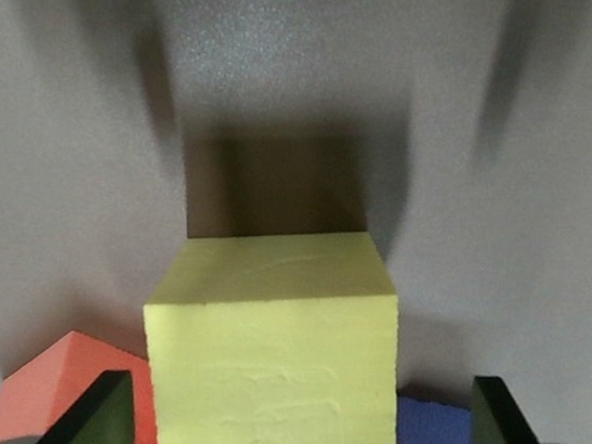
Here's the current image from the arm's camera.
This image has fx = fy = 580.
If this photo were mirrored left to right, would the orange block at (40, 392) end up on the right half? yes
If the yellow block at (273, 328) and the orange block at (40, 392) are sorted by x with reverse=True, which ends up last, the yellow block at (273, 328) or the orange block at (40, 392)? the orange block
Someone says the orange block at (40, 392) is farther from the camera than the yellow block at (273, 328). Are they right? yes
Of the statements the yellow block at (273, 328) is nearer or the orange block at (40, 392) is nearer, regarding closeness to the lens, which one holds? the yellow block is nearer
